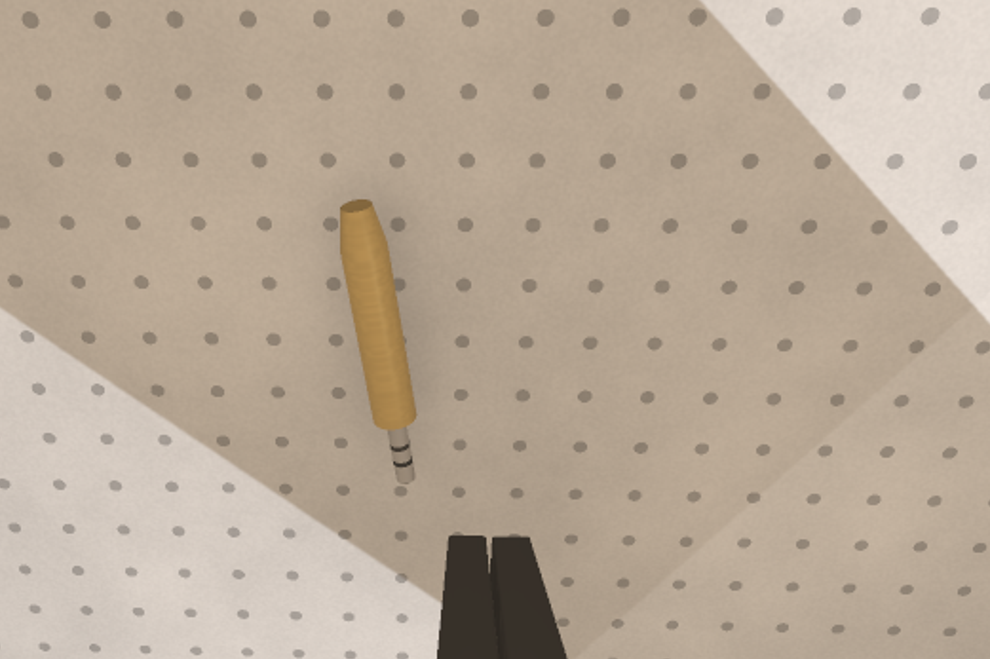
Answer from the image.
[request] Before grasping the plug, does the gripper need to go left? Write 1 for yes and 0 for no.
[reply] 1
[request] if the hand moves 10 centimetres straight ahead, does it still fall short of the plug
Write 1 for yes and 0 for no.
[reply] 0
[request] What's the approach-axis offset to pixel column 301, row 551 from the fingertips?
[reply] about 6.9 centimetres
